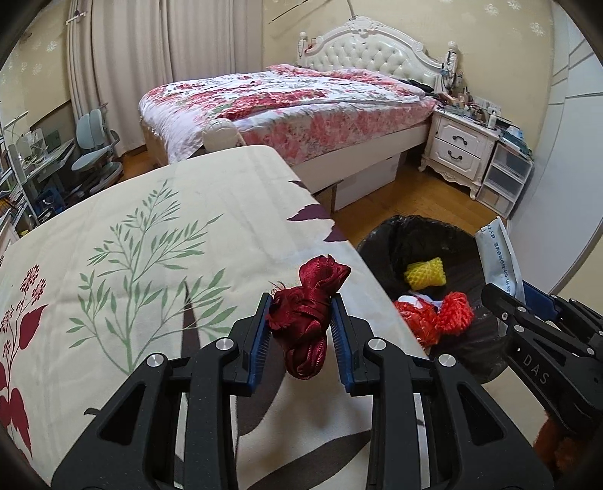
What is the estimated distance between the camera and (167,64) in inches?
66.61

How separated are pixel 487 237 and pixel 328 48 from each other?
2803mm

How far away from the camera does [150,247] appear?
0.665 ft

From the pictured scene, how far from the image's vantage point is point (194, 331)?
5.76 inches

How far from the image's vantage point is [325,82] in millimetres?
1198

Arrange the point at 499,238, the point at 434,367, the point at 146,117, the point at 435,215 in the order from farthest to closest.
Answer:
the point at 435,215 > the point at 146,117 > the point at 499,238 > the point at 434,367

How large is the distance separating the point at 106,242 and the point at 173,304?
14.9 cm

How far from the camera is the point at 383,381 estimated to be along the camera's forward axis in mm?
58

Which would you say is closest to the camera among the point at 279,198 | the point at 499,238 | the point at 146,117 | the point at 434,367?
the point at 434,367

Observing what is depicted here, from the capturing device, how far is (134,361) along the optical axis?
122 mm

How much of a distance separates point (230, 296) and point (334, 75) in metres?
2.049

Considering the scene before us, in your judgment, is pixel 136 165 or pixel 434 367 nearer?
pixel 434 367

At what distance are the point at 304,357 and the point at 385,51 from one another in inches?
97.55

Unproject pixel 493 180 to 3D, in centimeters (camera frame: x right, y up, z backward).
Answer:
(143.0, 47.5, -124.8)

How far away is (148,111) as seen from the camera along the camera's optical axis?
3.301ft

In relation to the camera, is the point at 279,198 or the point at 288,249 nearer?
the point at 288,249

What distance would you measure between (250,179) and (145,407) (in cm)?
28.2

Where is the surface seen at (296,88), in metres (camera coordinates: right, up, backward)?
(-0.024, 0.708, -0.887)

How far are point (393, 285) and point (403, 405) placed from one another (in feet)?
1.085

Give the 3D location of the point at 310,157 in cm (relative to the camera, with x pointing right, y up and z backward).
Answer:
(3.3, 32.3, -81.9)

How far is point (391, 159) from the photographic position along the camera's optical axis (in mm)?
1339

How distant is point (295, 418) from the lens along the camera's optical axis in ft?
0.362

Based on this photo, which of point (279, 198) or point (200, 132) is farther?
point (200, 132)
